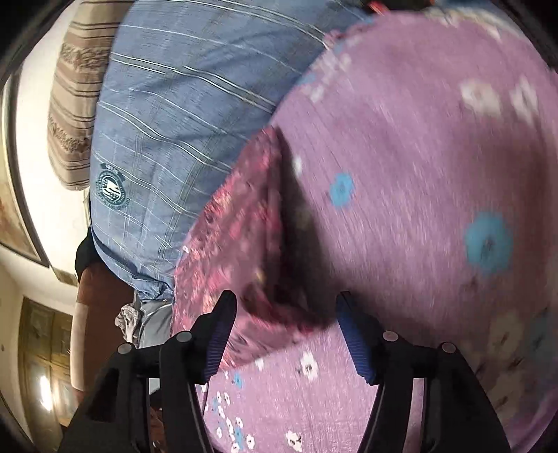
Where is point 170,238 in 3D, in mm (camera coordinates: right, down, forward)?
(-303, 3, 533)

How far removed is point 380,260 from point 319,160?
9.1 cm

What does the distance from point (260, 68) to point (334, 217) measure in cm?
27.3

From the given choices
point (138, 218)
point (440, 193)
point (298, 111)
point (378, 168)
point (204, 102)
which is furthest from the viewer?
point (138, 218)

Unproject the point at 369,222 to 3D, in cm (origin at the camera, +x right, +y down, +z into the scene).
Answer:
(4.5, -0.8, 10.3)

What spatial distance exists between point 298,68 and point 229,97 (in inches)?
4.57

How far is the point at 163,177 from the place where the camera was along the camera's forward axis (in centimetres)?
40.8

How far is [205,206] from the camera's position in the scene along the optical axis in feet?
1.466

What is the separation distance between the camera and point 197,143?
34.2 cm

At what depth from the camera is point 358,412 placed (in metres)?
0.078

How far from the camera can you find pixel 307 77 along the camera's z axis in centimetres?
21.3

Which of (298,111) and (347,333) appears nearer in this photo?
(347,333)

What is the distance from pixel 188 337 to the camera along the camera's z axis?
0.236 ft

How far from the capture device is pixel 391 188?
9.3 centimetres

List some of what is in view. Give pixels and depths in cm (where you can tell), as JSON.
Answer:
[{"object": "round logo", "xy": [111, 190], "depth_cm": 44.7}, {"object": "brown striped pillow", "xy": [75, 105]}]

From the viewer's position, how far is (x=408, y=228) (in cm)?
8.3

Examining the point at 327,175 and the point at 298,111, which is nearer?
the point at 327,175

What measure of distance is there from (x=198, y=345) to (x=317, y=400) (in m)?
0.084
